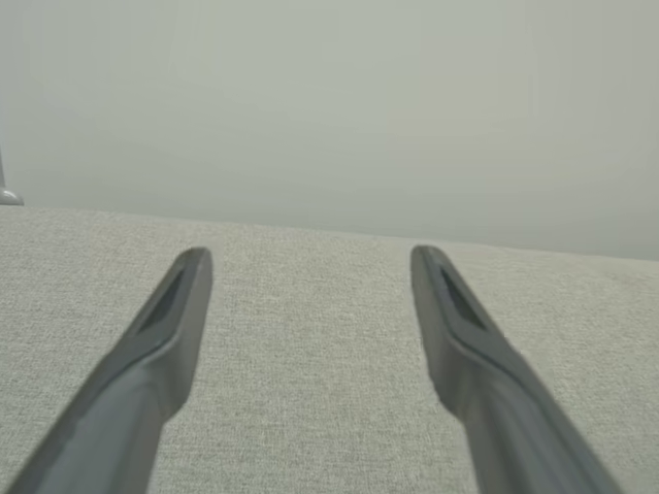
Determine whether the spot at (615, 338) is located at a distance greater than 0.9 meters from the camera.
No

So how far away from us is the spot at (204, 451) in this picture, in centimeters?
The spot at (204, 451) lies at roughly 23.7 centimeters from the camera.

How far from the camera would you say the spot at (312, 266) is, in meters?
Relative to the camera, the spot at (312, 266) sits at a depth of 0.396 meters.

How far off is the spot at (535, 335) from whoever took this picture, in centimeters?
From where the picture was taken, the spot at (535, 335) is about 36.2 centimeters away.

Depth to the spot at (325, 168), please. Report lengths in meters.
The z-distance from the camera to the spot at (325, 168) is 0.673 meters.

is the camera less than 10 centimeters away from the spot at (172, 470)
No

